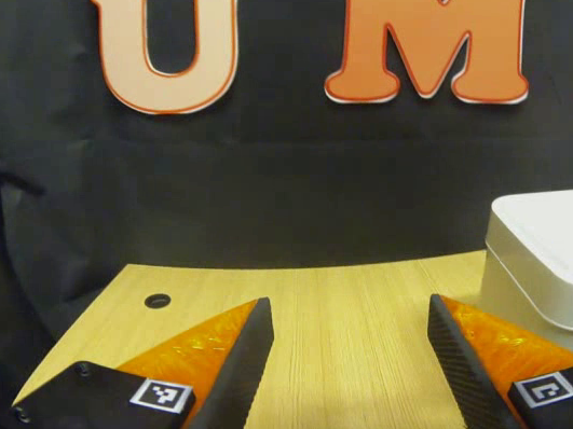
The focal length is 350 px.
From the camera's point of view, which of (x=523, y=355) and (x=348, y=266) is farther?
(x=348, y=266)

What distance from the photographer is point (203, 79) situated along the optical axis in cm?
51.2

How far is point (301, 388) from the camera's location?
17.53 inches

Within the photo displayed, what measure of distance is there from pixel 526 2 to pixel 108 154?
0.832 meters

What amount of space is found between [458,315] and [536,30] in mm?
600

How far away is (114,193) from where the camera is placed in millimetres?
638

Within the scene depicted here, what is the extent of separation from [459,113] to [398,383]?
19.70 inches

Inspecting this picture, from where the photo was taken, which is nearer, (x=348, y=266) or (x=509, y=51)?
(x=509, y=51)

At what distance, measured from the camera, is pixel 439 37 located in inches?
17.09

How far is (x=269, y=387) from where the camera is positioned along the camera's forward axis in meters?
0.452

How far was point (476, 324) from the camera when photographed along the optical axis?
0.392 ft

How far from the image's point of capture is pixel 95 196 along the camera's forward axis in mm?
639

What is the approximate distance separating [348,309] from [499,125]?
465mm

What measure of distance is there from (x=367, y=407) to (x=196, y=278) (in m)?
0.451

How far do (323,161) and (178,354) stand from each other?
0.500 m

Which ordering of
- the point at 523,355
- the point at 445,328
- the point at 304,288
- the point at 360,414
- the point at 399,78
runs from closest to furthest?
the point at 523,355 < the point at 445,328 < the point at 360,414 < the point at 399,78 < the point at 304,288

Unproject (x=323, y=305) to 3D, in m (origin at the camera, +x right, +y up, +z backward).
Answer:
(0.061, -0.191, -0.612)

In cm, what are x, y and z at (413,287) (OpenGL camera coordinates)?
(23.6, -16.6, -62.0)

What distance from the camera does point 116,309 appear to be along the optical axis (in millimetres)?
622

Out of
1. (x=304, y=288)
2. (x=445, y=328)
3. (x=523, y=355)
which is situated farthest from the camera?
(x=304, y=288)

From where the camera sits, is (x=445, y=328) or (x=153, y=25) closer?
(x=445, y=328)

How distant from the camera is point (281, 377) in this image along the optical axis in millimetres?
469

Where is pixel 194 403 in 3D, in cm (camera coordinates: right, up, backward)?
(-2.9, -6.4, -8.5)
